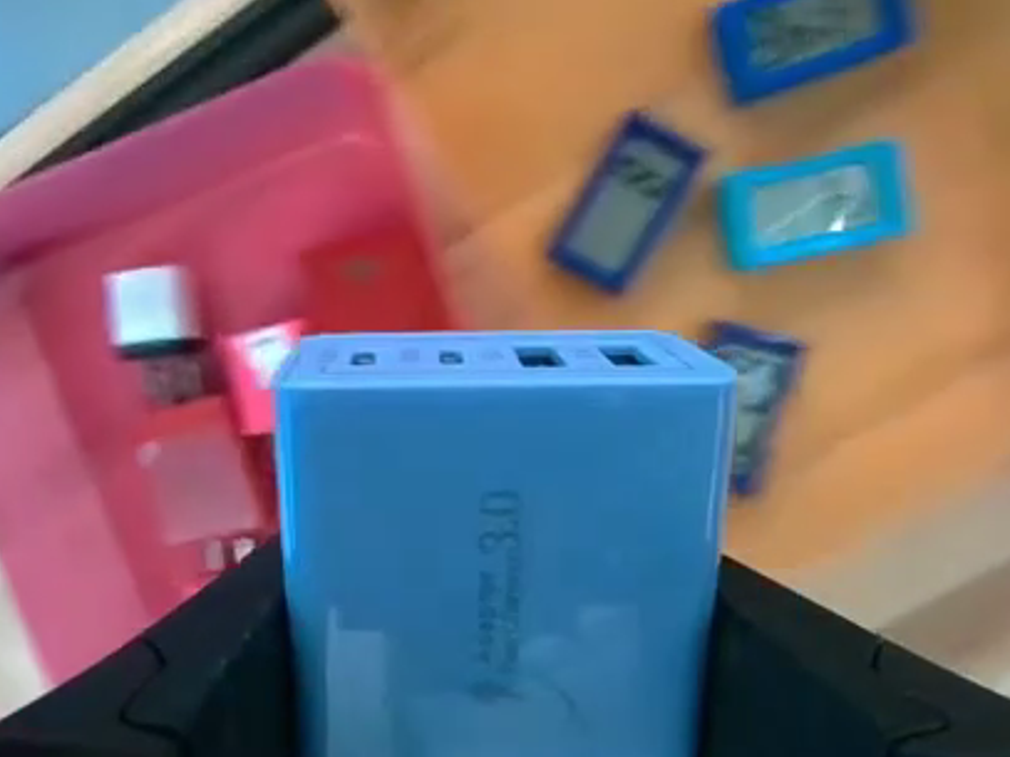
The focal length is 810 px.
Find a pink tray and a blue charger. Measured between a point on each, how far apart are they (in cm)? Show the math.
Pink tray: pixel (102, 366), depth ≈ 33.7 cm
Blue charger: pixel (500, 589), depth ≈ 8.1 cm
Offset across the image ≈ 14.4 cm
Depth offset = 33.7 − 8.1 = 25.6 cm
Distance = √(offset across the image² + depth offset²) = √(14.4² + 25.6²) = 29.4 cm
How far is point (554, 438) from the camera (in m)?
0.077
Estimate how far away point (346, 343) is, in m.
0.095
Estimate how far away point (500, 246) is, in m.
0.315
